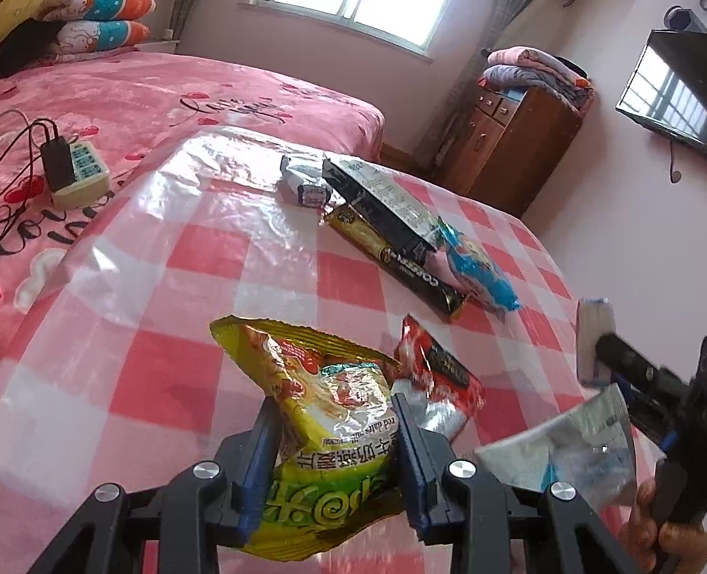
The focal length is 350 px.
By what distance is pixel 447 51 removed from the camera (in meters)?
2.006

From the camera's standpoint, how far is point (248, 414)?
0.163 m

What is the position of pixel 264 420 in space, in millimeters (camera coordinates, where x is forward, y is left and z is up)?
(96, 27, -40)

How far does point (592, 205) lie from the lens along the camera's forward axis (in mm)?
1033

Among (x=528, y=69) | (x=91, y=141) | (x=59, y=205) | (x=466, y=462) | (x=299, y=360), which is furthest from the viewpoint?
(x=528, y=69)

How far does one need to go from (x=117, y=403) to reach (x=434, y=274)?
0.937ft

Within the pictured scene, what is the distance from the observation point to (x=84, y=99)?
640 millimetres

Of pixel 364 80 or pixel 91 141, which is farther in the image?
pixel 364 80

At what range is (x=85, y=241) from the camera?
18.3cm

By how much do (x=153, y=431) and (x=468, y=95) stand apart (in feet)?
8.564

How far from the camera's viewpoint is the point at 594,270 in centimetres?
93.7

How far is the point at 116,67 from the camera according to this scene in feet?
3.196

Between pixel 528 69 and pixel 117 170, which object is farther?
pixel 528 69

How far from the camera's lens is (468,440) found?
20.1cm

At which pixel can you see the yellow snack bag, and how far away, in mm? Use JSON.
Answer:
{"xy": [323, 440], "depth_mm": 88}

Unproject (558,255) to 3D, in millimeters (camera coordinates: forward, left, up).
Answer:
(1161, -794, 136)

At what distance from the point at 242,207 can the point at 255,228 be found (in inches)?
1.36

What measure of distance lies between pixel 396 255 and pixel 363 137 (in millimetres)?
903
